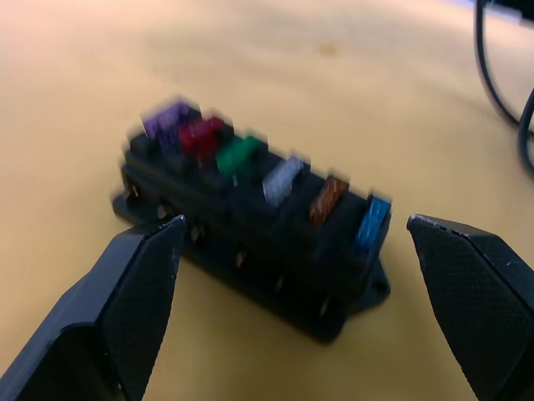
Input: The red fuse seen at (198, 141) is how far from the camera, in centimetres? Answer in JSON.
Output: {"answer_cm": 11.9}
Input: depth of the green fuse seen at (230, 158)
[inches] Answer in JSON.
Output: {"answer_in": 4.6}
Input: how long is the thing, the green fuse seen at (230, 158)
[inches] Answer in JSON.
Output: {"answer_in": 0.7}
